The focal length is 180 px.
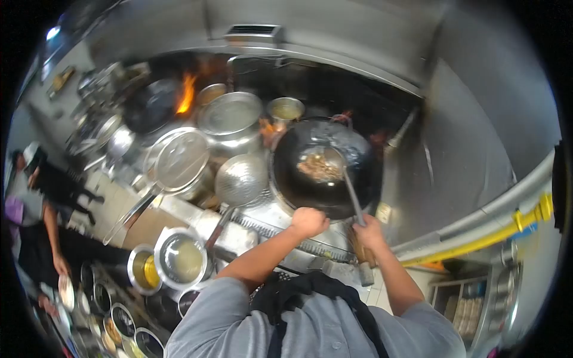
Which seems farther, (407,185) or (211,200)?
(211,200)

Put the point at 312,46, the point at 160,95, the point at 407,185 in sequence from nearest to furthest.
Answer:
the point at 407,185 < the point at 312,46 < the point at 160,95

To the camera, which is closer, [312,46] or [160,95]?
[312,46]

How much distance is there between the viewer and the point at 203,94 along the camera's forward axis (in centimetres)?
88.9

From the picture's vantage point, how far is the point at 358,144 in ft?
2.488

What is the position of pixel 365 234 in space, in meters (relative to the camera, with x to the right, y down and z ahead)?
(0.214, 0.130, 0.457)

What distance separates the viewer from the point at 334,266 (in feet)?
1.975

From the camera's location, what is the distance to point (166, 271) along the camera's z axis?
65.9 cm

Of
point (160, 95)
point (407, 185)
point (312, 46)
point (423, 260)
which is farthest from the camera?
point (160, 95)

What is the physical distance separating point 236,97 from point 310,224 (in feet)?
2.337

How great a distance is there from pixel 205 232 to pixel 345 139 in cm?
70.8

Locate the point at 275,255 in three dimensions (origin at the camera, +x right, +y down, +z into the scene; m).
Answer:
(-0.027, 0.166, 0.421)

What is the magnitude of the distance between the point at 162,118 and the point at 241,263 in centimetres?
94.1

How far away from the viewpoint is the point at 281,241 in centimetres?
44.0

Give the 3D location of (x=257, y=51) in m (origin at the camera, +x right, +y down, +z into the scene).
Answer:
(-0.133, -0.617, 0.670)

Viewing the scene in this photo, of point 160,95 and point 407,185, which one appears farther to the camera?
point 160,95

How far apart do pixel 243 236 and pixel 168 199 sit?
39.1 centimetres

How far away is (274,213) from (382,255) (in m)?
0.472

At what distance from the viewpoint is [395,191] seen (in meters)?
0.705

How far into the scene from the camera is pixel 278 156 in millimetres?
702

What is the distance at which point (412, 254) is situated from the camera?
496mm

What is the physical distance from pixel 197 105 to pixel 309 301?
1053 millimetres

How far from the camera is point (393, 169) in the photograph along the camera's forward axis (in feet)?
2.493
